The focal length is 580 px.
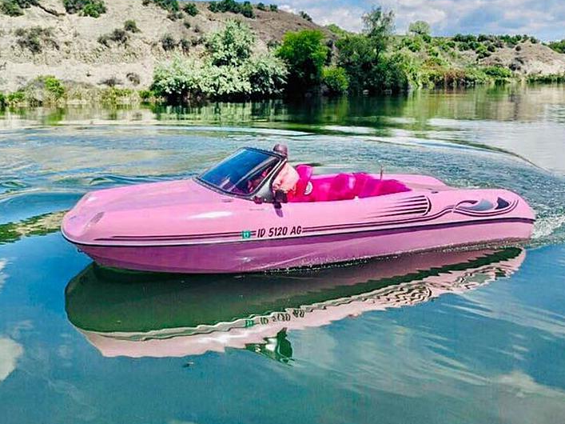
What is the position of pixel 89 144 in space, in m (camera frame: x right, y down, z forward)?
(-6.04, -2.11, 17.75)

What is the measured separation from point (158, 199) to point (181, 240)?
29.5 inches

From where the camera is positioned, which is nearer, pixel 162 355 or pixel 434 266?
pixel 162 355

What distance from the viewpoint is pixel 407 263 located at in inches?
293

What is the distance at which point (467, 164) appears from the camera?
14.4 meters

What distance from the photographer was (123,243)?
19.7 ft

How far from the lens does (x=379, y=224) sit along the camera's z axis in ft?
23.2

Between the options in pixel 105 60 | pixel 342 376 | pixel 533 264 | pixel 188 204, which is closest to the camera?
pixel 342 376

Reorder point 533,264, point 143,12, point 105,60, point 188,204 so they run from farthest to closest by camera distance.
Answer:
point 143,12 → point 105,60 → point 533,264 → point 188,204

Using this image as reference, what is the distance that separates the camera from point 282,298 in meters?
6.23

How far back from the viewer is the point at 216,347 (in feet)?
16.7

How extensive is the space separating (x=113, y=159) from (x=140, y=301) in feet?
31.2

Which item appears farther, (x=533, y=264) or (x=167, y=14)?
(x=167, y=14)

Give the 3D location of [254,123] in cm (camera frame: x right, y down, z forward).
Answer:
(-126, -396, 2590)

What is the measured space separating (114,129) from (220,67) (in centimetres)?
2590

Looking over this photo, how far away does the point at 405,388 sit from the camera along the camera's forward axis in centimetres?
449

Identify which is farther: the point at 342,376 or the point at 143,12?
the point at 143,12

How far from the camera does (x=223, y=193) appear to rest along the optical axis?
6803 millimetres

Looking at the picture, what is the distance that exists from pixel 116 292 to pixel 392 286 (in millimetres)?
3101

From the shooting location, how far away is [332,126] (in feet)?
81.7

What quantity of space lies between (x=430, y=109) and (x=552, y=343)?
3165cm

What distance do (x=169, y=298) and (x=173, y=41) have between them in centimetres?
5808

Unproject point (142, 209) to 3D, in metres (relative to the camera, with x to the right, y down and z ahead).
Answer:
(-1.52, -0.03, 6.23)
